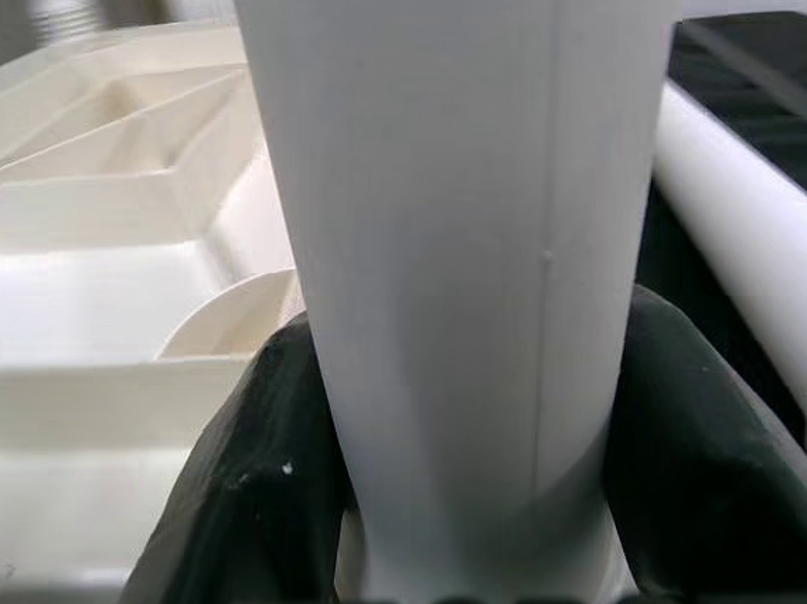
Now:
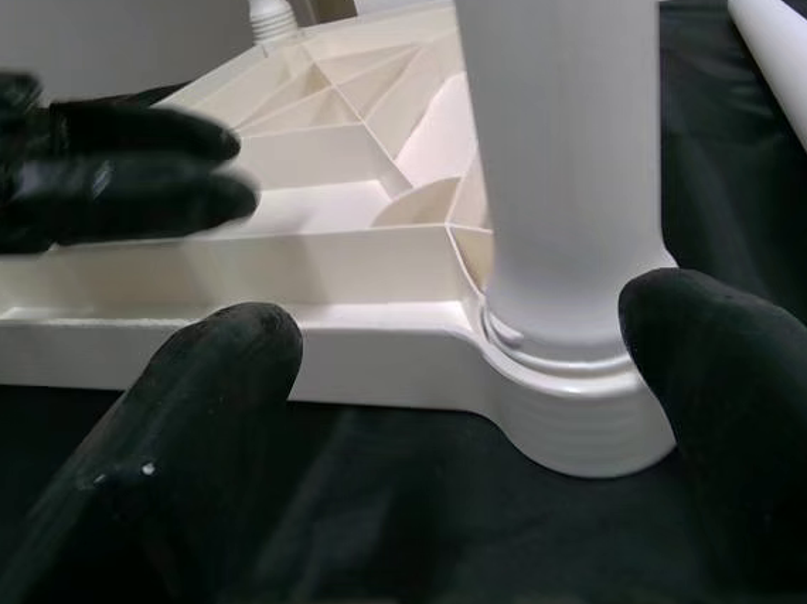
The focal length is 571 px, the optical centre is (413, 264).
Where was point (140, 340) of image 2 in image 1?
out of view
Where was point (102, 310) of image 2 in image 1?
out of view
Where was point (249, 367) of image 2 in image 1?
on the gripper
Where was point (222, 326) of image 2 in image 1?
on the gripper
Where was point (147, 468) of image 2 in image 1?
on the gripper
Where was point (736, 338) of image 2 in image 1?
on the gripper
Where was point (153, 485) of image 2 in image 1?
on the gripper
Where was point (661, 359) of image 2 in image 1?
on the gripper
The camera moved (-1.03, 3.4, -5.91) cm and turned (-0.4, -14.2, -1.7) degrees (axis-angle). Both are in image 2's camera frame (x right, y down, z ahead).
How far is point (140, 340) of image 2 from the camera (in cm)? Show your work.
Same point in image 1: out of view, so can't triangulate
Depth by eye ≈ 17.5 cm
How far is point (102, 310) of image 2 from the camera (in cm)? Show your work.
Same point in image 1: out of view, so can't triangulate
Depth by eye ≈ 22.2 cm
